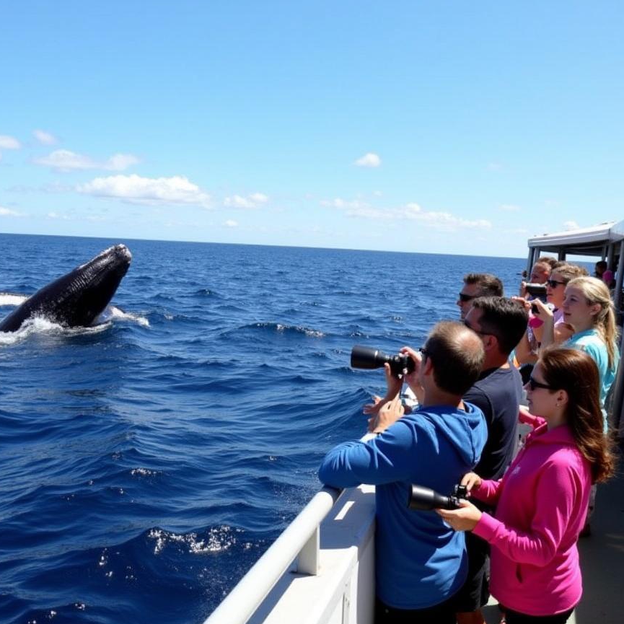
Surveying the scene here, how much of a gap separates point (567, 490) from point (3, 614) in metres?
4.15

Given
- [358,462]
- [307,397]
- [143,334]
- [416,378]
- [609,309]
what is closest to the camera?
[358,462]

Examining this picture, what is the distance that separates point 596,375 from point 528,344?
2.66 meters

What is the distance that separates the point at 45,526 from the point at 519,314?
5123 mm

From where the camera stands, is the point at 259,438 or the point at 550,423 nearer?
the point at 550,423

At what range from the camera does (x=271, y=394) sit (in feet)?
41.9

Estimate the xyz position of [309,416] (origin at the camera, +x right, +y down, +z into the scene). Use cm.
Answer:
(-5, 169, 1125)

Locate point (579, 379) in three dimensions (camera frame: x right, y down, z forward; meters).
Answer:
(1.00, 0.25, 2.62)

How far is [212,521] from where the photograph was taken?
6.59 metres

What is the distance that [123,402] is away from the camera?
448 inches

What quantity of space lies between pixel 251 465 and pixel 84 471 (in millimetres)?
1921

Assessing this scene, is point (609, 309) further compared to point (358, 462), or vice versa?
point (609, 309)

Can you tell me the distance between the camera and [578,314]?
4.08 metres

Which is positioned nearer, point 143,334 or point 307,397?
point 307,397

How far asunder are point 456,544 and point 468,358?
76 centimetres

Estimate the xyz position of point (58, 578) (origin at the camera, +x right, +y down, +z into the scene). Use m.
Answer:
(-1.98, 2.08, 5.41)

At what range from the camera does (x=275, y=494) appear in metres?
7.43

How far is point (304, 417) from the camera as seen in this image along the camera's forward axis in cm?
1119

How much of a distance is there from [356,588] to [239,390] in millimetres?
10658

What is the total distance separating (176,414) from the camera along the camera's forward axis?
1087cm

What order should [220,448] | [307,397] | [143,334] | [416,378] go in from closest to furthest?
[416,378] → [220,448] → [307,397] → [143,334]

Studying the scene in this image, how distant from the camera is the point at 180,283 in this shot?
43.3 m

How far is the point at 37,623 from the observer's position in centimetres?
479
